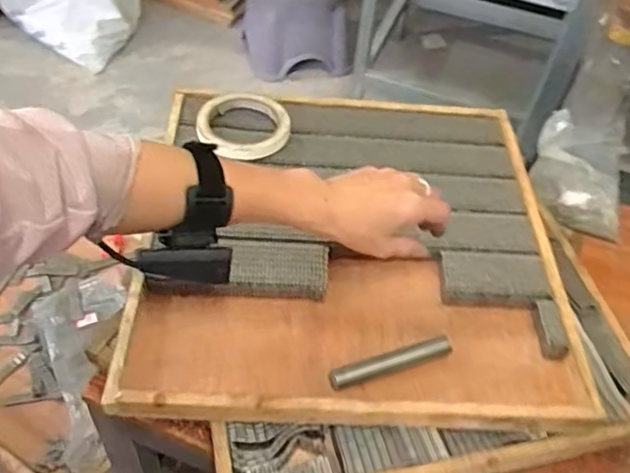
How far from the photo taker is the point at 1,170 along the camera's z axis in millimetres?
320

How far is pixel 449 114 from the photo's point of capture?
76.3 centimetres

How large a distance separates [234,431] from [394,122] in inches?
16.17

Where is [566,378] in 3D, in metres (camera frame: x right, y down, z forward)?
(0.216, 0.122, 0.537)

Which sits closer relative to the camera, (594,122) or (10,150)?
(10,150)

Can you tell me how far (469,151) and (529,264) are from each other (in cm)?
17.0

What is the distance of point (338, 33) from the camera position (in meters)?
1.716

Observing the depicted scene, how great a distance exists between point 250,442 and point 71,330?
0.539 meters

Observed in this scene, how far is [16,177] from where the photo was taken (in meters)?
0.330

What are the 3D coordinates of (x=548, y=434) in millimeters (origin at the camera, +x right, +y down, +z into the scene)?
(196, 166, 525)

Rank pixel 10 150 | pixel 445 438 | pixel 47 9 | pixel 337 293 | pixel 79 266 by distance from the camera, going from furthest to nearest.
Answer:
pixel 47 9, pixel 79 266, pixel 337 293, pixel 445 438, pixel 10 150

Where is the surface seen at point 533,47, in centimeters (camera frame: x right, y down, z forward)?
(70.6, -61.1, 202.5)

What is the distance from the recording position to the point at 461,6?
6.318ft

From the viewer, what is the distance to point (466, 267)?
0.606 m

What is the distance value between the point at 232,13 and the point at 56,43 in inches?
20.95

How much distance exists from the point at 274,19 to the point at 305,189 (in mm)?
1380

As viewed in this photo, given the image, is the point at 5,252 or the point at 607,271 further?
the point at 607,271

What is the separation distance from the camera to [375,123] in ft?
2.442

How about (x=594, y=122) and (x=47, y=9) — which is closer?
(x=594, y=122)

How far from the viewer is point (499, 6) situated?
191.6 centimetres

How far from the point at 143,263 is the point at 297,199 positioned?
124 millimetres

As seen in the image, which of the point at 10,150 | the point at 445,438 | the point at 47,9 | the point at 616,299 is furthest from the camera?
the point at 47,9

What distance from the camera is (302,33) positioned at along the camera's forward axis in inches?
68.91
